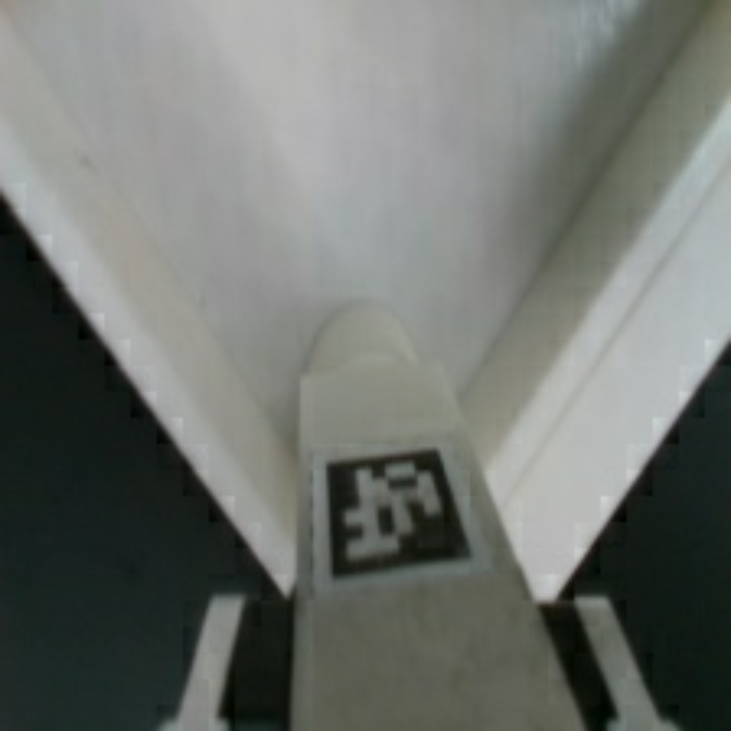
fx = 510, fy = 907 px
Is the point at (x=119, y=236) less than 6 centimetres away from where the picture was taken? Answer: Nope.
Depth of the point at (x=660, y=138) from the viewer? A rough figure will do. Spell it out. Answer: Twelve centimetres.
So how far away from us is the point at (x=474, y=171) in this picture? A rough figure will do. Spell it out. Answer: Thirteen centimetres.
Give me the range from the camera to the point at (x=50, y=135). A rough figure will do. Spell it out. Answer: Eleven centimetres.
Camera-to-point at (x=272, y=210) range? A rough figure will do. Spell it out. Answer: Thirteen centimetres.
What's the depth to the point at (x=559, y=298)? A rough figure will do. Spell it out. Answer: Thirteen centimetres.
